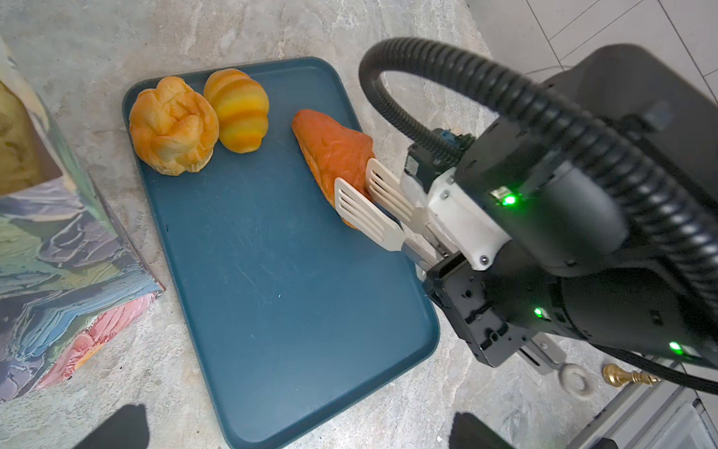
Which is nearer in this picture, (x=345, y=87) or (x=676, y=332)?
(x=676, y=332)

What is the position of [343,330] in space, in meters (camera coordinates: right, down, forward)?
(-0.021, 0.111, 0.370)

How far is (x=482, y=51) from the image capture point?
623 mm

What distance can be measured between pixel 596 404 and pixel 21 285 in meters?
0.65

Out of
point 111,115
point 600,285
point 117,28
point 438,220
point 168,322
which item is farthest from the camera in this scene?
point 117,28

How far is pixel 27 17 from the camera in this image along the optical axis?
29.7 cm

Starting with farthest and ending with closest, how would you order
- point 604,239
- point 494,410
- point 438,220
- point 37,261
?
point 494,410 → point 438,220 → point 604,239 → point 37,261

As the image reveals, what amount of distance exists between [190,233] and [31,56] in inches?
9.45

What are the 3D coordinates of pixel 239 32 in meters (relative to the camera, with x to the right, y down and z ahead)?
(-0.157, -0.231, 0.410)

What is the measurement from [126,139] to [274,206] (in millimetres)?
171

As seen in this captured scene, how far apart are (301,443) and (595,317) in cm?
27.9

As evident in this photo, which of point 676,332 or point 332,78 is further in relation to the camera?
point 332,78

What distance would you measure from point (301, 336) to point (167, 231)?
173 mm

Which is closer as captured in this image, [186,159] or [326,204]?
[186,159]

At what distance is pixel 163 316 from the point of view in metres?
0.29

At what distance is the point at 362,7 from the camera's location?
1.709ft

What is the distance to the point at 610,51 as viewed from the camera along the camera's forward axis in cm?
13.6

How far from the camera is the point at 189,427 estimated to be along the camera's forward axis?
0.28 m

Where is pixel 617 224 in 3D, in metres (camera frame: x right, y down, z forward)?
(0.091, 0.000, 0.139)

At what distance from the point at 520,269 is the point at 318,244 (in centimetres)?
21.7

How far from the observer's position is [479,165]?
0.515 feet

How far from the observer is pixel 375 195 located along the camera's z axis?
0.37 meters

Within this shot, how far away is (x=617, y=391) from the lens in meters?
0.55
